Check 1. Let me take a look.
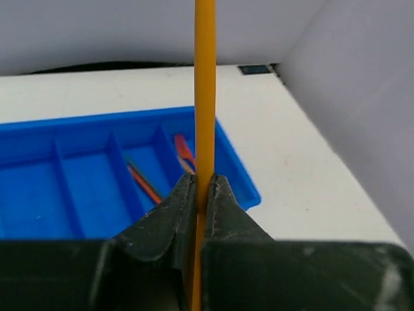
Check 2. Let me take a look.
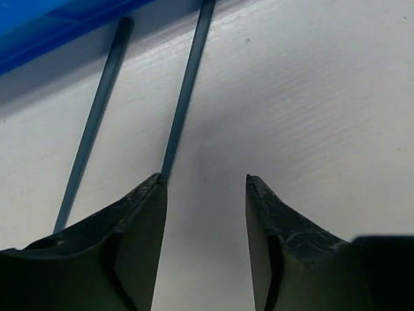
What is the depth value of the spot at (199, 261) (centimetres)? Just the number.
22.7

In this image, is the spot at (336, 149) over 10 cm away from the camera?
yes

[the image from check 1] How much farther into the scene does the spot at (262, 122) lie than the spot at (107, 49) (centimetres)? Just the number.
13.5

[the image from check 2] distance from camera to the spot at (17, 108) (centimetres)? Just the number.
19.5

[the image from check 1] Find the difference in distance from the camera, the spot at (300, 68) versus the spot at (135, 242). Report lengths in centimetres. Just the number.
84.3

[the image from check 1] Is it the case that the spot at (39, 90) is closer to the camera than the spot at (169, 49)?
yes

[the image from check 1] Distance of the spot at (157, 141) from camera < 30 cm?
no

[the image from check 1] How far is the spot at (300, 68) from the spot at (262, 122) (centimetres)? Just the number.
25.1

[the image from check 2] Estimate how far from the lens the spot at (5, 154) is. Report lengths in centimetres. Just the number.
20.3

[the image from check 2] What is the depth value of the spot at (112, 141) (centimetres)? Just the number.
20.2

